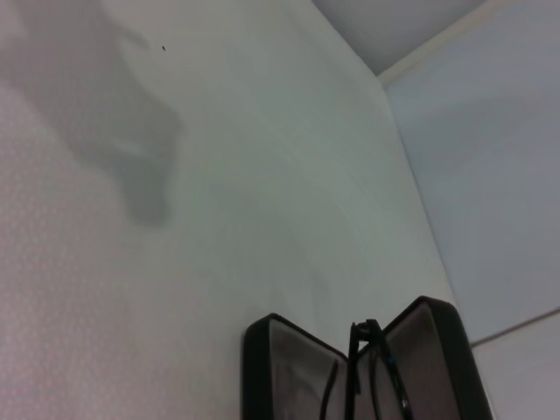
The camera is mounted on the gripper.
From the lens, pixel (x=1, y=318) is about 15.1 cm away.
